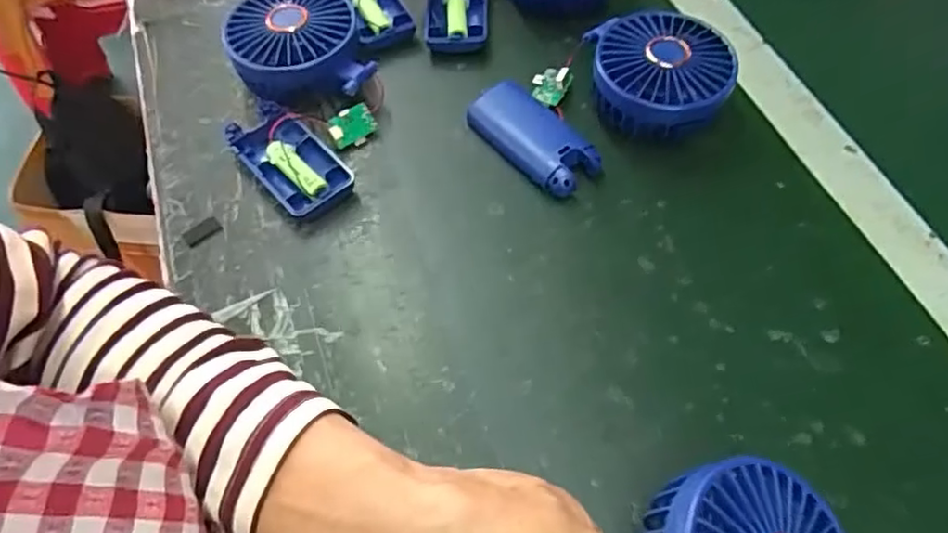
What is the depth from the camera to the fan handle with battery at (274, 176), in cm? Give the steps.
Edges: (258, 100), (347, 196)
Real span across the line of sight ≈ 8.4 cm
Apparent span = sqrt((347 - 258)^2 + (196 - 100)^2) = 131 px
Focal length ≈ 630 px
Depth = focal length * real span / apparent span = 630 * 8.4 / 131 = 40.4 cm
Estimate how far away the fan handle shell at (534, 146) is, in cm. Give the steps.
Edges: (494, 86), (597, 176)
Real span across the line of sight ≈ 9.0 cm
Apparent span = sqrt((597 - 494)^2 + (176 - 86)^2) = 137 px
Depth = focal length * real span / apparent span = 630 * 9.0 / 137 = 41.4 cm
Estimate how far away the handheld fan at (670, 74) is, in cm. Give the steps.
Edges: (591, 72), (738, 72)
Real span across the line of sight ≈ 9.8 cm
Apparent span = 738 - 591 = 147 px
Depth = focal length * real span / apparent span = 630 * 9.8 / 147 = 42.0 cm
